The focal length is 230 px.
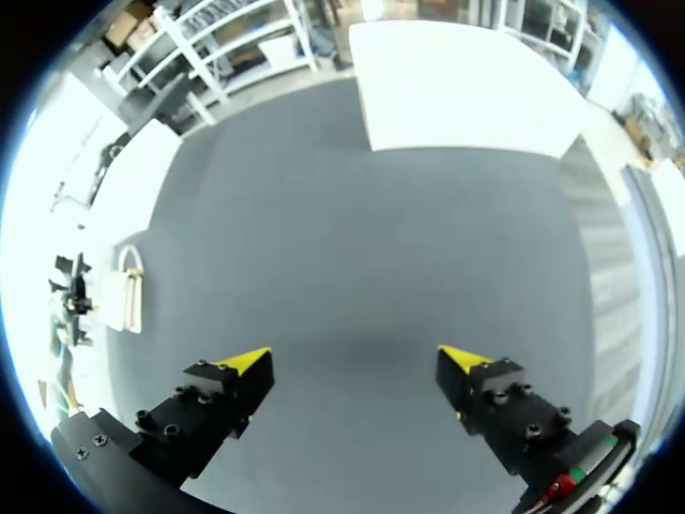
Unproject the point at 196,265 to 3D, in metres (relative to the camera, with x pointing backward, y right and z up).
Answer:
(-0.330, -0.276, 0.001)

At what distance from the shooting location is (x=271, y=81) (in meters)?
1.679

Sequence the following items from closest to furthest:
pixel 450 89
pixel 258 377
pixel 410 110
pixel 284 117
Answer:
pixel 258 377
pixel 450 89
pixel 410 110
pixel 284 117

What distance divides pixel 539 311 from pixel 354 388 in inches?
10.02

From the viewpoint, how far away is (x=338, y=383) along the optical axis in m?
0.242

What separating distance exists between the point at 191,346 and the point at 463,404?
39.3 centimetres

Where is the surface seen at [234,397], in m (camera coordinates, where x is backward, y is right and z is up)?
(-0.071, -0.048, -0.053)

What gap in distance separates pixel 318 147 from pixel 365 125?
0.301ft

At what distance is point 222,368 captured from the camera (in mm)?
78

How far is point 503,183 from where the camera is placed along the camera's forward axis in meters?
0.272

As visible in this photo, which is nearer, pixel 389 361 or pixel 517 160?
pixel 389 361

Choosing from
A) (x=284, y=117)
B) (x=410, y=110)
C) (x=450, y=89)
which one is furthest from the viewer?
(x=284, y=117)

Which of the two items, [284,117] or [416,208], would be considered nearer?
[416,208]

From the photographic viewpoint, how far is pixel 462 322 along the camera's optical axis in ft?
0.775

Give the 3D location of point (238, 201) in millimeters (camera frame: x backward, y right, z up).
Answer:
(-348, -201, 111)

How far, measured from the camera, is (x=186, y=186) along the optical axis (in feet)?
1.326

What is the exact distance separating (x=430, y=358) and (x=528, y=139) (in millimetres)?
384

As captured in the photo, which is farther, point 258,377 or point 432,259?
point 432,259

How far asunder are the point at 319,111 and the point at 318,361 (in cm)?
44.5

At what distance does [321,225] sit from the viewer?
30.3cm

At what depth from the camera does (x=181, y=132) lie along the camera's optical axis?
5.812 ft

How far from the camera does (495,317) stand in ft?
0.753

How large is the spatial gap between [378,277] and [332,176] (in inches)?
6.71
